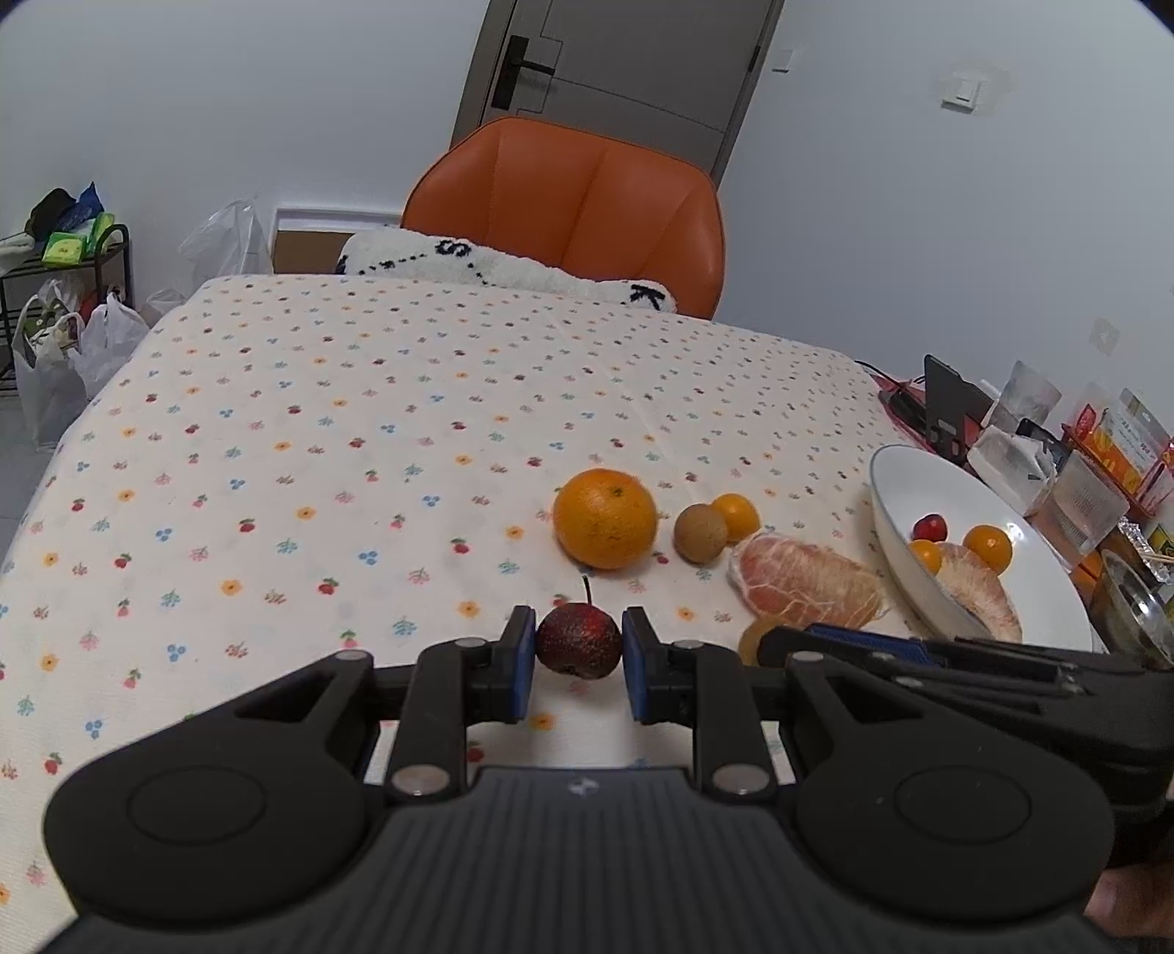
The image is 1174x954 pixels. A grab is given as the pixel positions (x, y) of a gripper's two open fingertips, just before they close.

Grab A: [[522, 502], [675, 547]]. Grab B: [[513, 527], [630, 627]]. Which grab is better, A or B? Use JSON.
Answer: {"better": "A", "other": "slips"}

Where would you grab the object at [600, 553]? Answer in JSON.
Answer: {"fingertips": [[548, 495], [652, 586]]}

